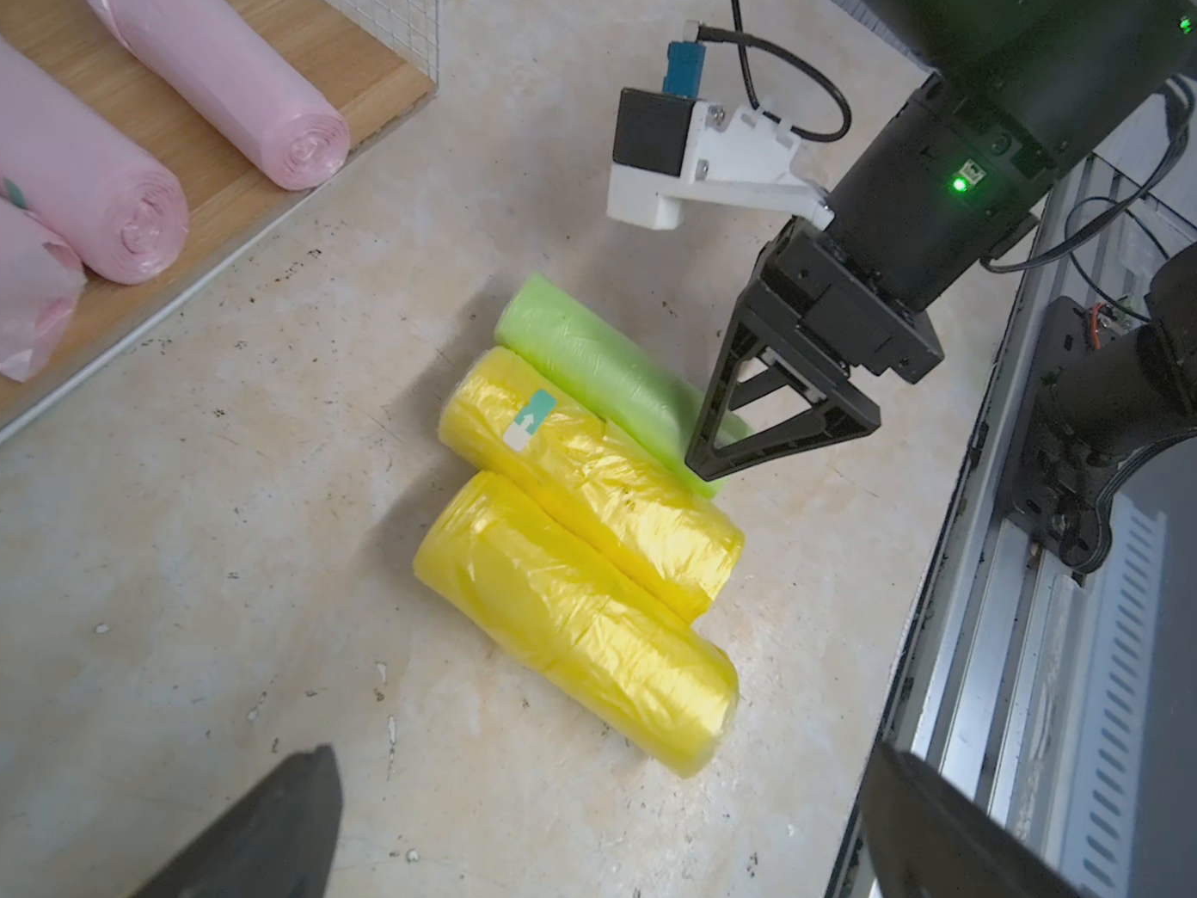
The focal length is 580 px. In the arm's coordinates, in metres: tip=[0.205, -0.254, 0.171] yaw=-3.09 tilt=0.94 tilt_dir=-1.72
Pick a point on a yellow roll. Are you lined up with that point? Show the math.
Yellow roll: at (527, 581)
Spot straight below the gripper: (487, 750)
Gap right in the picture ≈ 0.007 m
Gap up in the picture ≈ 0.054 m
Picture right, in the arm's axes = (cos(yaw), sin(yaw)) = (cos(-3.09), sin(-3.09)) = (-0.999, -0.052)
Picture up, in the arm's axes = (-sin(yaw), cos(yaw)) = (0.052, -0.999)
Move = gap right × picture right + gap up × picture up = 0.007 × (-0.999, -0.052) + 0.054 × (0.052, -0.999) = (-0.004, -0.054) m
Goal = tip + move = (0.205, -0.254) + (-0.004, -0.054) = (0.201, -0.308) m
Distance to move = √((-0.004)² + (-0.054)²) = 0.054 m
Lined up (within 0.02 m)? 0.054 ≥ 0.02, so no
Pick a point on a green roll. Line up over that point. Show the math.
Green roll: at (550, 330)
Spot straight below the gripper: (487, 750)
Gap right in the picture ≈ 0.013 m
Gap up in the picture ≈ 0.160 m
Picture right, in the arm's axes = (cos(yaw), sin(yaw)) = (cos(-3.09), sin(-3.09)) = (-0.999, -0.052)
Picture up, in the arm's axes = (-sin(yaw), cos(yaw)) = (0.052, -0.999)
Move = gap right × picture right + gap up × picture up = 0.013 × (-0.999, -0.052) + 0.160 × (0.052, -0.999) = (-0.005, -0.161) m
Goal = tip + move = (0.205, -0.254) + (-0.005, -0.161) = (0.200, -0.415) m
Distance to move = √((-0.005)² + (-0.161)²) = 0.161 m
Lined up already (within 0.02 m)? 0.161 ≥ 0.02, so no
